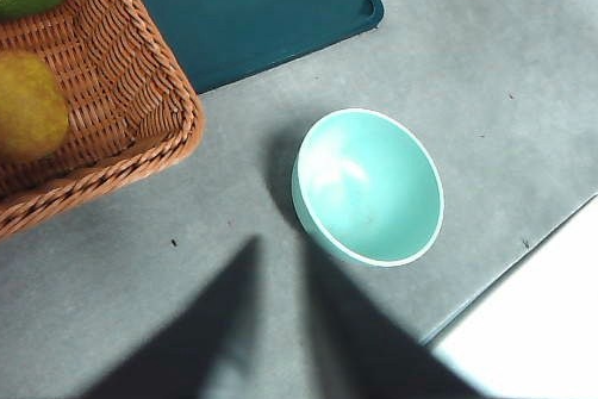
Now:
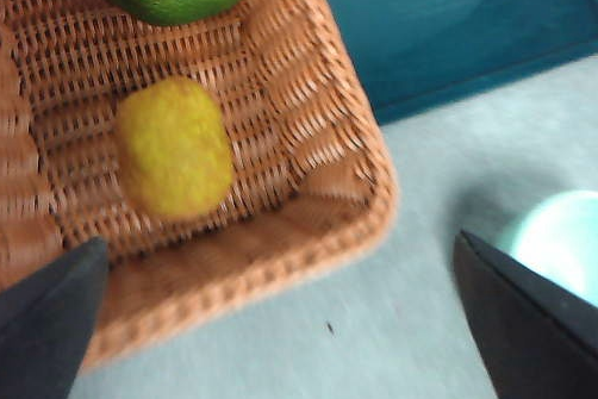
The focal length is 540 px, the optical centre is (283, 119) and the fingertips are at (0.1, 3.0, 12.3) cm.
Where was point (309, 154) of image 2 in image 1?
[138, 108]
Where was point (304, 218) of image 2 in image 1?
[136, 150]
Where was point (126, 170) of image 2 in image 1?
out of view
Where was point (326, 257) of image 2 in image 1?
[147, 163]
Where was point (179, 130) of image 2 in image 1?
[17, 84]
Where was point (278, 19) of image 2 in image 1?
[99, 8]
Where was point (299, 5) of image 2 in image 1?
out of view
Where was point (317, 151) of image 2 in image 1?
[144, 104]
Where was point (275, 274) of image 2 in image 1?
[106, 177]
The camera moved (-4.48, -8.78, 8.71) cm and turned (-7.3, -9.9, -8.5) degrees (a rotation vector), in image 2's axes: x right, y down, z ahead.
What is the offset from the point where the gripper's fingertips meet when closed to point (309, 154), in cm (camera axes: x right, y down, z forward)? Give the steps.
In image 1: (138, 108)
Lens distortion: small
Without the rotation = (138, 108) rotated by (7.3, 9.9, 8.5) degrees = (241, 26)
Disparity in y = 26 - 154 = -128 px
Pixels from centre = 26 - 119 = -93 px
Depth = (focal length * move down - pixels from centre * move ahead) / disparity = (540 * (-8.78) - (-93) * 8.71) / (-128) = (-4741.2 - (-810.03)) / (-128) = -3931.17 / (-128) = 30.7 cm
Right of the camera = (x - centre x) * depth / focal length = (309 - 283) * 30.7 / 540 = 1.5 cm
Down from the camera = (y - centre y) * depth / focal length = (154 - 119) * 30.7 / 540 = 2.0 cm
From the fingertips = (right, down, depth) - fingertips = (1.5, 2.0, 30.7) - (0.1, 3.0, 12.3) = (1.4, -1.0, 18.4) cm
If I closed now, would that point be between the fingertips? no
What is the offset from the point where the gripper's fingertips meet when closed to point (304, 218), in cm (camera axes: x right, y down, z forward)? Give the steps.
In image 1: (136, 150)
Lens distortion: small
Without the rotation = (136, 150) rotated by (7.3, 9.9, 8.5) degrees = (234, 67)
Disparity in y = 67 - 218 = -151 px
Pixels from centre = 67 - 119 = -52 px
Depth = (focal length * move down - pixels from centre * move ahead) / disparity = (540 * (-8.78) - (-52) * 8.71) / (-151) = (-4741.2 - (-452.92)) / (-151) = -4288.28 / (-151) = 28.4 cm
Right of the camera = (x - centre x) * depth / focal length = (304 - 283) * 28.4 / 540 = 1.1 cm
Down from the camera = (y - centre y) * depth / focal length = (218 - 119) * 28.4 / 540 = 5.2 cm
From the fingertips = (right, down, depth) - fingertips = (1.1, 5.2, 28.4) - (0.1, 3.0, 12.3) = (1.0, 2.2, 16.1) cm
If I closed now, would that point be between the fingertips? no
